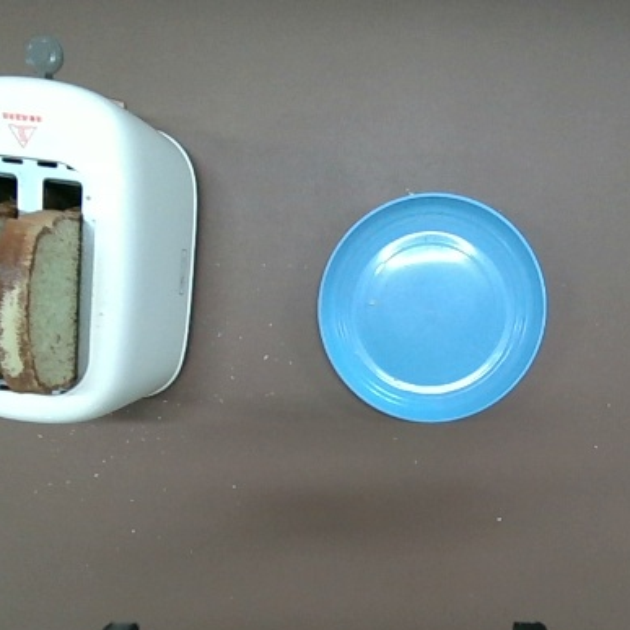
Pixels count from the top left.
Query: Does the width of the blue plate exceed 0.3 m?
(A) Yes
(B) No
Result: B
